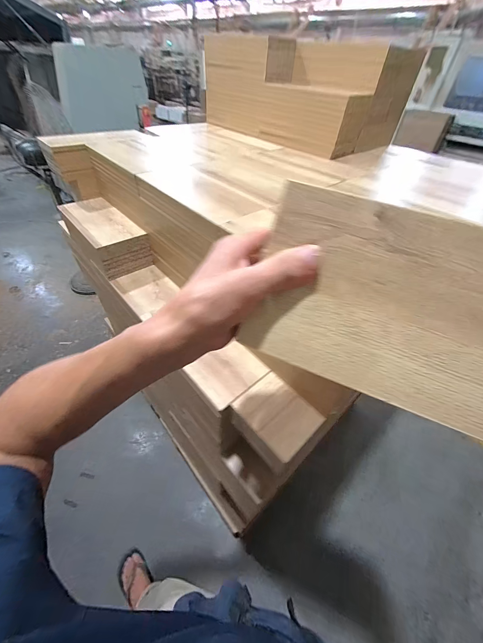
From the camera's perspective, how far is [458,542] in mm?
1329

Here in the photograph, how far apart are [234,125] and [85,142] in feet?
2.06

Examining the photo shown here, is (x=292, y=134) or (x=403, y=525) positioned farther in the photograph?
(x=403, y=525)

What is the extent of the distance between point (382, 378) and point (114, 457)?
5.770 ft

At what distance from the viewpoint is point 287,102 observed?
3.338 feet

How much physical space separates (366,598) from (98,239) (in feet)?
5.76

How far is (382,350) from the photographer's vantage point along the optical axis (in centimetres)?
18.5

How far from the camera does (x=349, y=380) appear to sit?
194 mm

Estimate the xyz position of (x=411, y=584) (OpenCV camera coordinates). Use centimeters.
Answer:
(82.6, 127.6, 122.9)

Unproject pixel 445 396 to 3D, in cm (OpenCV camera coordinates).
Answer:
(14.3, 5.2, 17.7)

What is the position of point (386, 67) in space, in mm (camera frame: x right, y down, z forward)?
(408, -717, 714)

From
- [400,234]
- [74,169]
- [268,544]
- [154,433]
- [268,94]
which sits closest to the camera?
[400,234]

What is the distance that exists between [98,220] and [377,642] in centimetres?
190.8

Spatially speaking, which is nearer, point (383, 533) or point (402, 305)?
point (402, 305)

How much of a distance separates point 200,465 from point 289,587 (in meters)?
0.62

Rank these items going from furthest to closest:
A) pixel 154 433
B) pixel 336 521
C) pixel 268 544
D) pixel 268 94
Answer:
pixel 154 433, pixel 336 521, pixel 268 544, pixel 268 94

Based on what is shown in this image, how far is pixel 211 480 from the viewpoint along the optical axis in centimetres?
122.7

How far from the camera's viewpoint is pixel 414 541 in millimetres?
1334

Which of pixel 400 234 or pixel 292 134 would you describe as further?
pixel 292 134

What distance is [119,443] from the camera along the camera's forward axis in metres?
1.54

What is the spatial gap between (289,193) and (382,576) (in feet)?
5.58

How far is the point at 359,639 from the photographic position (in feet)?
3.43

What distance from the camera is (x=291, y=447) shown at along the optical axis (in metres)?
0.41
